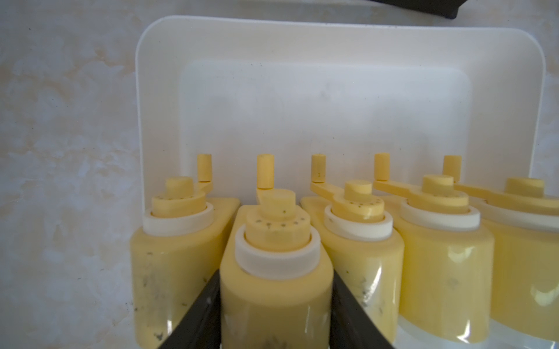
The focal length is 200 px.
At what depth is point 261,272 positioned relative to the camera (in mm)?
67

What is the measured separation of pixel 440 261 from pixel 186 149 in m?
0.180

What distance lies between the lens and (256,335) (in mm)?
62

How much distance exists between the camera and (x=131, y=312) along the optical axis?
0.181m

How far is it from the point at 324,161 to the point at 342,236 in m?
0.061

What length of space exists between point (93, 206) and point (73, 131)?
0.062m

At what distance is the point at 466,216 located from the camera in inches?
3.75

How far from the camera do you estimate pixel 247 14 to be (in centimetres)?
16.0

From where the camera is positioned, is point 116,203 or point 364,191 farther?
point 116,203

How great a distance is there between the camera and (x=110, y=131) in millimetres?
166

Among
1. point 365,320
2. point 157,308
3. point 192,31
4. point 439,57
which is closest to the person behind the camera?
point 365,320

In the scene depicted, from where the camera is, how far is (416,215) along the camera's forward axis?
105 mm

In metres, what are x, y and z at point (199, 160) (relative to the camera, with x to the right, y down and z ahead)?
(-0.058, -0.007, 0.146)

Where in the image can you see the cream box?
[302,39]

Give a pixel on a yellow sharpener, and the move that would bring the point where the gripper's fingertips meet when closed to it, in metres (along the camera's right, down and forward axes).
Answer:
(274,304), offset (-0.001, -0.011, -0.034)

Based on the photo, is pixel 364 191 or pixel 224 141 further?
pixel 224 141

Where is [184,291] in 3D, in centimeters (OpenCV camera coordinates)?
(-4.3, 5.3, 9.1)

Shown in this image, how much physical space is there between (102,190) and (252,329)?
0.183 metres

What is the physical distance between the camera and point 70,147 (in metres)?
0.167
